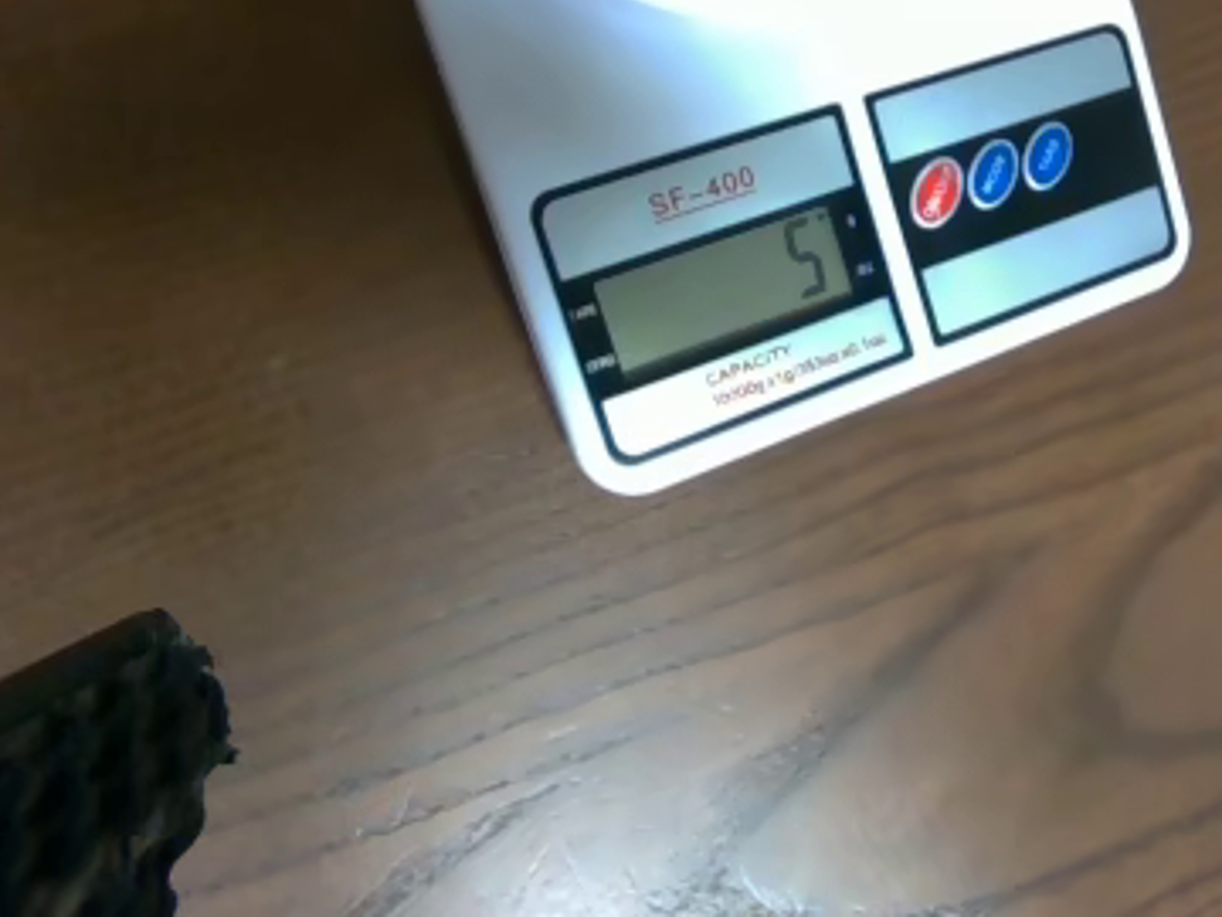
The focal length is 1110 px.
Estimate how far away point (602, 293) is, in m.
0.213
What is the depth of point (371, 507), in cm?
21.5
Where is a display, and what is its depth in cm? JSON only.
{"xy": [762, 273], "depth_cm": 22.3}
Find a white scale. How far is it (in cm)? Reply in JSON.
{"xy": [799, 83], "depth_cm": 22.5}
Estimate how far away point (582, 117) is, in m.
0.212
